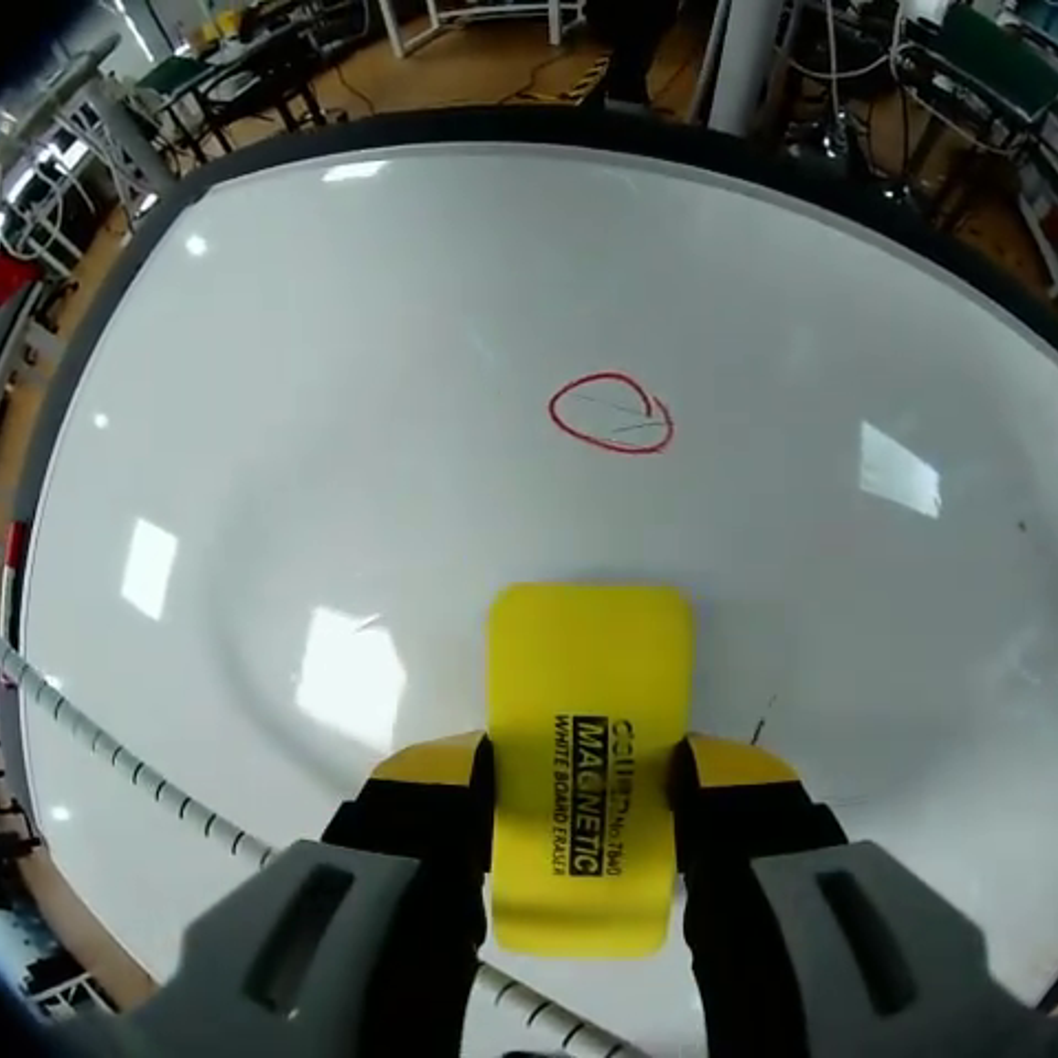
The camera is 13.7 centimeters above the work surface.
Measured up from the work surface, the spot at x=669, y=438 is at 0.0 centimeters.
